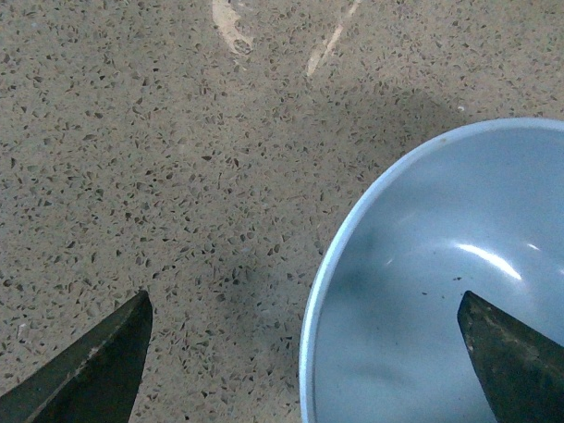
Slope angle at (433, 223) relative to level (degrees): 48
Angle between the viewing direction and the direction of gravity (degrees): 17
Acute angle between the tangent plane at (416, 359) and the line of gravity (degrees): 89
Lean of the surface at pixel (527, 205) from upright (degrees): 22
